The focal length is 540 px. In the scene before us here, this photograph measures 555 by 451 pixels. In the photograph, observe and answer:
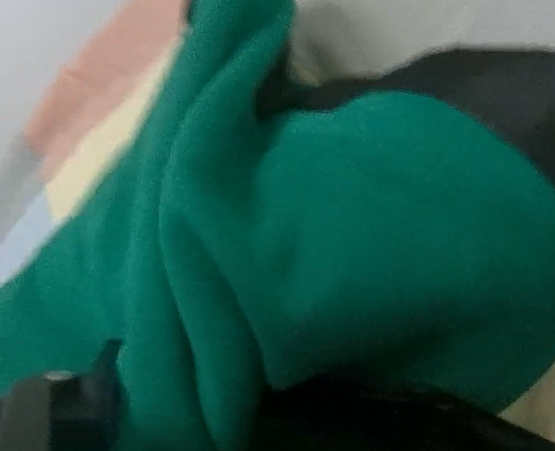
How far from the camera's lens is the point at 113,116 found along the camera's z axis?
1.617 ft

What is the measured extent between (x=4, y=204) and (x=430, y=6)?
521 mm

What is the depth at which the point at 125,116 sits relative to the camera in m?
0.476

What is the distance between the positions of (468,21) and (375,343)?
213 mm

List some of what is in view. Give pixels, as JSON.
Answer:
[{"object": "garment", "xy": [350, 226]}]

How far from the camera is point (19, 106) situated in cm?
147.1

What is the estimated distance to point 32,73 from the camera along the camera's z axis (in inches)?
56.64

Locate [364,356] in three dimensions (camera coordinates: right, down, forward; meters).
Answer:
(0.016, 0.022, 0.090)

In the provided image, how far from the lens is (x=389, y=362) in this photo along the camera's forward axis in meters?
0.092

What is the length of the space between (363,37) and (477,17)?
7.4 centimetres

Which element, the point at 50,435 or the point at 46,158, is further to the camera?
the point at 46,158

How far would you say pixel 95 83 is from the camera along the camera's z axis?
1.802 ft

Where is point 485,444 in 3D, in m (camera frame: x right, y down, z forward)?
(0.033, 0.033, 0.073)

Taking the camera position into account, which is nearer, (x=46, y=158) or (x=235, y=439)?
(x=235, y=439)

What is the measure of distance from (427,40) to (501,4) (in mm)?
45

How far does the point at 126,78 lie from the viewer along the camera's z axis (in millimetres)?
514

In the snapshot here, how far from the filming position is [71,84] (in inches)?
22.41
